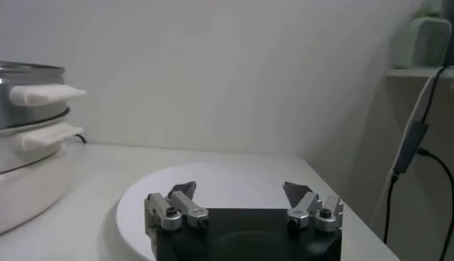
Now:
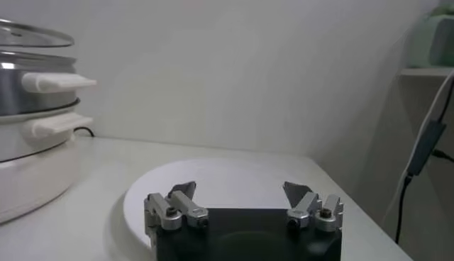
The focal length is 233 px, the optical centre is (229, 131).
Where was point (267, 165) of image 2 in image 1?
[258, 167]
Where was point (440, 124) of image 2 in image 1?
[423, 124]
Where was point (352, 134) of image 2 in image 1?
[342, 134]
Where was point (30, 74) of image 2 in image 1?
[18, 87]
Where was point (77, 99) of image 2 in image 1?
[67, 108]
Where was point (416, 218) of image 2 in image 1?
[404, 214]
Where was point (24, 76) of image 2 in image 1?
[12, 90]
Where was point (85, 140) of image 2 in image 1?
[77, 146]
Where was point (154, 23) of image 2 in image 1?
[143, 29]
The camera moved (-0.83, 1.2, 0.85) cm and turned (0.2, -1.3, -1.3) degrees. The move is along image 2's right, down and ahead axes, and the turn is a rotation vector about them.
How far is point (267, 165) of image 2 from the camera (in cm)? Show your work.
In image 1: (258, 167)
Lens distortion: small
Corrected for the turn = (258, 167) rotated by (-0.2, 1.3, 1.3) degrees = (263, 169)
Shift in x = 263 - 267 = -4 px, too small to triangulate
Estimated depth ≈ 61.4 cm
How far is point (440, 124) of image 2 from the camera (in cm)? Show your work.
In image 1: (423, 124)
Lens distortion: small
Corrected for the turn = (423, 124) rotated by (-0.2, 1.3, 1.3) degrees = (432, 129)
Shift in x = 432 - 440 = -8 px, too small to triangulate
Estimated depth ≈ 50.4 cm
